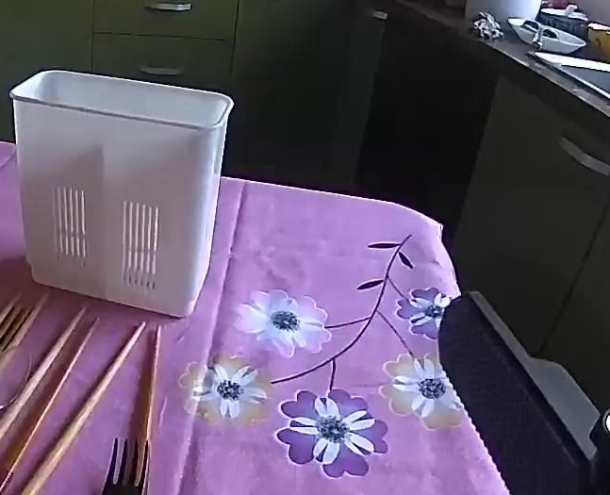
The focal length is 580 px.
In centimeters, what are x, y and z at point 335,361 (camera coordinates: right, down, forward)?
(2.4, 8.4, 42.2)

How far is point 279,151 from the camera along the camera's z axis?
7.000 feet

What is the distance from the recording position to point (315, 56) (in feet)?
6.357

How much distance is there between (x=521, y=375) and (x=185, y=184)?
0.985 feet

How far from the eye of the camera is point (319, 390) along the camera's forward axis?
39.7 centimetres

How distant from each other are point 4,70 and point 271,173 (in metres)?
1.048

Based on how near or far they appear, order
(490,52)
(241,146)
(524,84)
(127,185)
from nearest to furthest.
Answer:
(127,185), (524,84), (490,52), (241,146)

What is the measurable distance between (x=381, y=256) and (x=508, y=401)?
1.508 feet

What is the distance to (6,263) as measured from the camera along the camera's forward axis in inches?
17.14

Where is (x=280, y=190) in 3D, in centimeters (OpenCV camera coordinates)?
(-2.6, -6.1, 62.6)

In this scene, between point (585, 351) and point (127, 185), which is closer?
point (127, 185)

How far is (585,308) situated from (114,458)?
0.835 metres

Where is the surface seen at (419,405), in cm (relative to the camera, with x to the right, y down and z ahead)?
(8.3, 11.3, 39.8)

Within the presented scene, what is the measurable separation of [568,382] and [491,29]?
127.3 centimetres

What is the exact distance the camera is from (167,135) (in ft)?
1.124

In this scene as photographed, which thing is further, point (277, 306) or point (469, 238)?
point (469, 238)

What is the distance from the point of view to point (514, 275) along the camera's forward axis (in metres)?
1.107

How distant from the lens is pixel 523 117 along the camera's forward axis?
41.36 inches

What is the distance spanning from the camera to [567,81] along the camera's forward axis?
96.8 centimetres

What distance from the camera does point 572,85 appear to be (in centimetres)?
96.1

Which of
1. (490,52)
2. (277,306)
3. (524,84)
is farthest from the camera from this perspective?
(490,52)

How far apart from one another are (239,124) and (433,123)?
847 mm

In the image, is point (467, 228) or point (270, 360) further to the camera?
point (467, 228)
